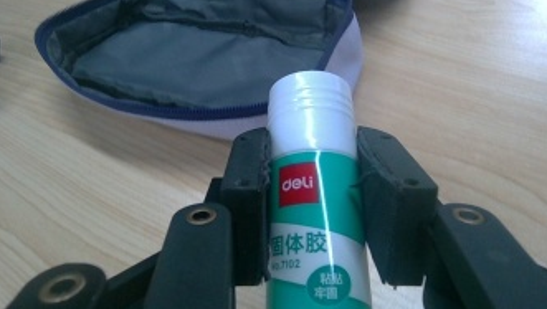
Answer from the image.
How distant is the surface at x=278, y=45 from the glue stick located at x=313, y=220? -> The distance of the glue stick located at x=313, y=220 from the surface at x=278, y=45 is about 19.4 cm.
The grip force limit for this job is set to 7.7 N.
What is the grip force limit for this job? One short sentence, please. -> The grip force limit is 7.7 N.
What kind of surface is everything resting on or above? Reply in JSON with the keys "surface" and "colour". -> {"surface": "wood-grain tabletop", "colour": "light brown"}
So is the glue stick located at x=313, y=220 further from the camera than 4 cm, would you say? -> yes
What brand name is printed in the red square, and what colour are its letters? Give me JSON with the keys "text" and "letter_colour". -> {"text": "deli", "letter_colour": "white"}
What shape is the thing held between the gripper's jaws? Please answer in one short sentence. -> It is a cylinder with a rounded top edge.
